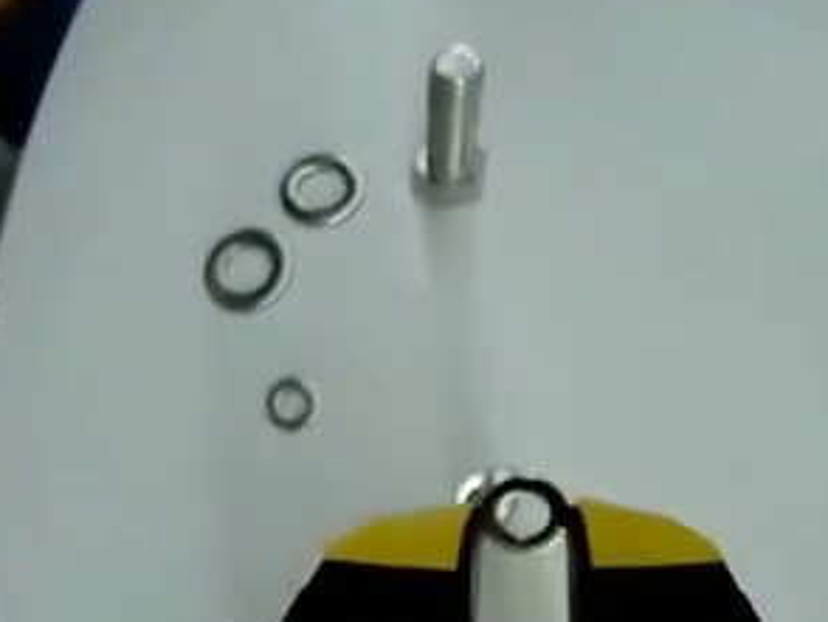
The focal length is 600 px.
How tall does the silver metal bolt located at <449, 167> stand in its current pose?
around 2.7 in
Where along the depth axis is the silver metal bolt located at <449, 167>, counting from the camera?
around 9.2 in
